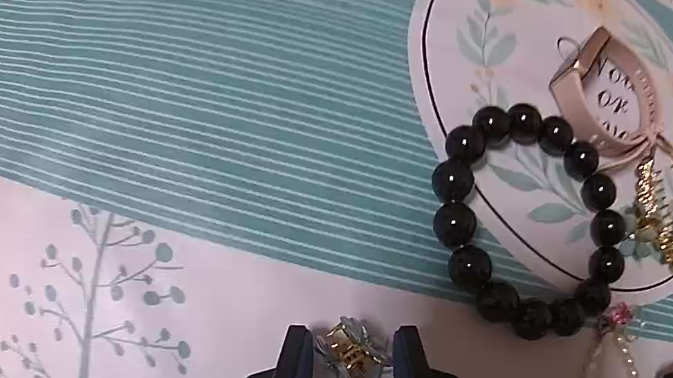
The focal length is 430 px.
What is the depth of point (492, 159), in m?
0.162
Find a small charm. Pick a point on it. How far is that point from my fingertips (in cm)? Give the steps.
Where the fingertips would meet: pixel (353, 332), depth ≈ 13.1 cm
Small charm: pixel (348, 347), depth ≈ 13.3 cm
Ahead = object depth − fingertip depth = 13.3 − 13.1 = 0.2 cm
Right of the fingertips ≈ -0.2 cm
Down from the fingertips ≈ 0.6 cm
Total distance = √(ahead² + right² + down²) = √(0.2² + (-0.2)² + 0.6²) = 0.7 cm
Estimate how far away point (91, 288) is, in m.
0.128
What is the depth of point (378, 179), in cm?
15.3
